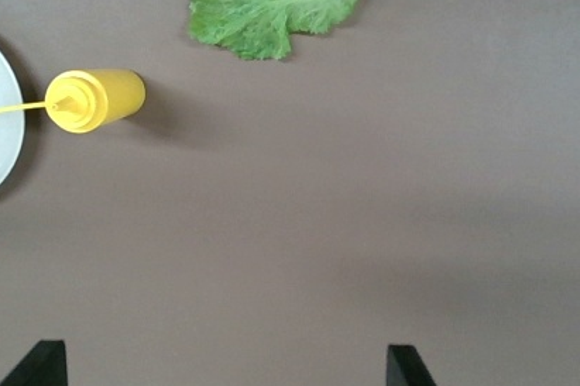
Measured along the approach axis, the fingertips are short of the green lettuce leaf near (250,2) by 14.8 inches.
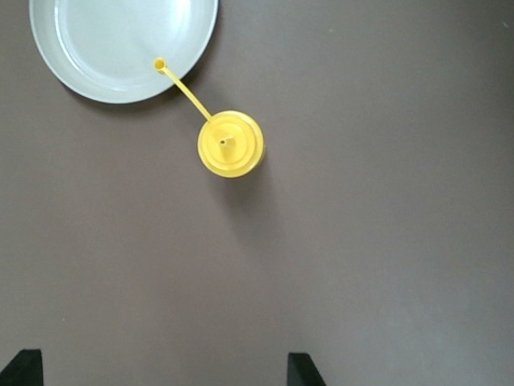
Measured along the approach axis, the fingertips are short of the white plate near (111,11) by 12.1 inches.
